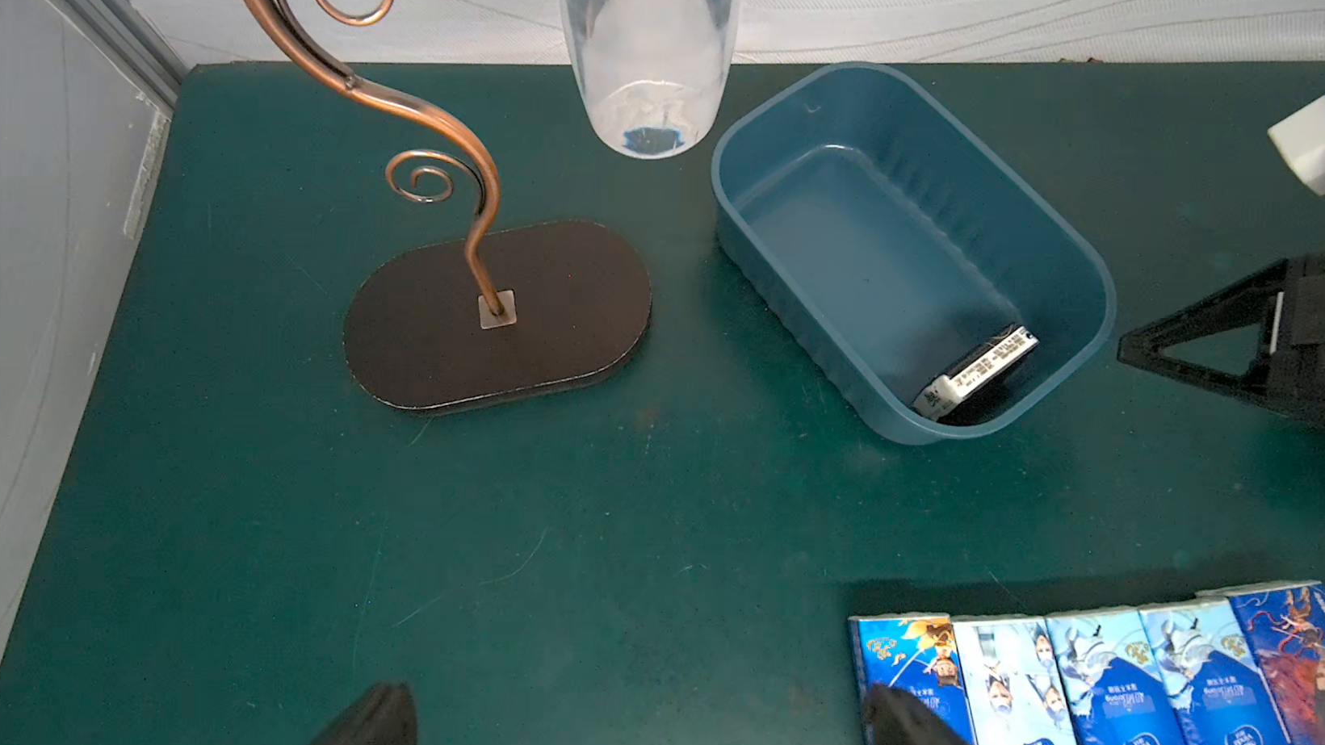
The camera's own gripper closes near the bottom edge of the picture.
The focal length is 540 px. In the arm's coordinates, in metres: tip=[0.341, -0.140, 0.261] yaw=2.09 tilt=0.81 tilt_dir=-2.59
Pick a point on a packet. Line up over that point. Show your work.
Packet: pixel (974, 372)
Spot straight below the gripper: (653, 651)
Offset right in the picture: about 0.197 m
Offset up in the picture: about 0.149 m
Picture right, in the arm's axes = (cos(yaw), sin(yaw)) = (cos(2.09), sin(2.09)) = (-0.496, 0.868)
Picture up, in the arm's axes = (-sin(yaw), cos(yaw)) = (-0.868, -0.496)
Move = offset right * picture right + offset up * picture up = 0.197 * (-0.496, 0.868) + 0.149 * (-0.868, -0.496) = (-0.227, 0.097) m
New position = tip + move = (0.341, -0.140) + (-0.227, 0.097) = (0.114, -0.043) m
Length of the move = sqrt((-0.227)^2 + 0.097^2) = 0.247 m
Already lined up (within 0.02 m)? 0.247 >= 0.02, so no
